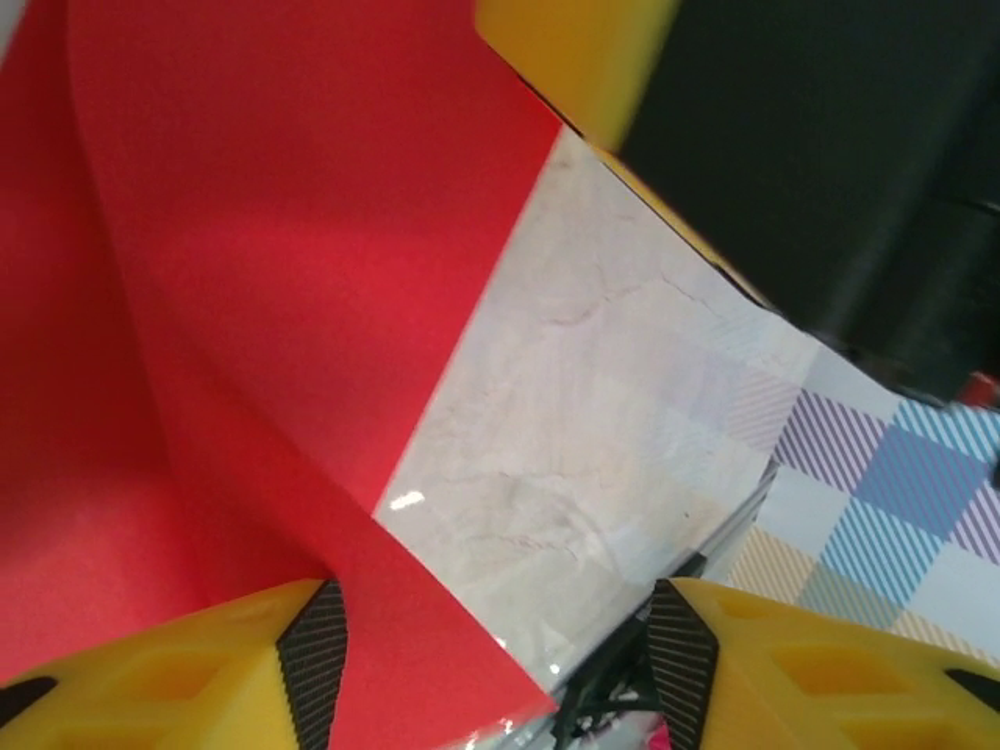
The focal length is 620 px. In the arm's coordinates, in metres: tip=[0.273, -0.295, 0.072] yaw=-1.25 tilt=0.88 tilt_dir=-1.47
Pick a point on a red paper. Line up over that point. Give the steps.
Red paper: pixel (310, 171)
Going straight down, the gripper lands at: (316, 476)
Offset right in the picture ≈ 0.016 m
Offset up in the picture ≈ 0.053 m
Picture right, in the arm's axes = (cos(yaw), sin(yaw)) = (cos(-1.25), sin(-1.25)) = (0.315, -0.949)
Picture up, in the arm's axes = (-sin(yaw), cos(yaw)) = (0.949, 0.315)
Move = offset right × picture right + offset up × picture up = 0.016 × (0.315, -0.949) + 0.053 × (0.949, 0.315) = (0.055, 0.002) m
Goal = tip + move = (0.273, -0.295) + (0.055, 0.002) = (0.328, -0.293) m
Length of the move = √(0.055² + 0.002²) = 0.055 m
Lined up before moving (within 0.02 m)? 0.055 ≥ 0.02, so no
